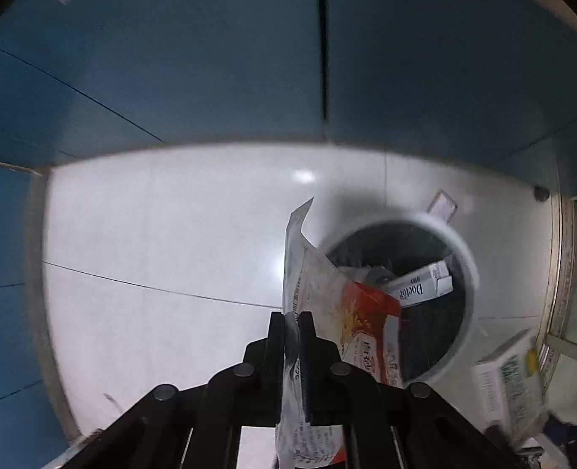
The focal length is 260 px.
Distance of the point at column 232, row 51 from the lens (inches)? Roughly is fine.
8
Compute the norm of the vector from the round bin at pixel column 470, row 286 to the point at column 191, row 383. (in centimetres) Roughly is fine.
65
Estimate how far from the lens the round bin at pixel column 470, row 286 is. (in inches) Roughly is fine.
10
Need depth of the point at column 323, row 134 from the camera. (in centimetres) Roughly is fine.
44
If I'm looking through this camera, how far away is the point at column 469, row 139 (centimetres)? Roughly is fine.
33
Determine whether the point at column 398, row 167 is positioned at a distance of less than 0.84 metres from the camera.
Yes.
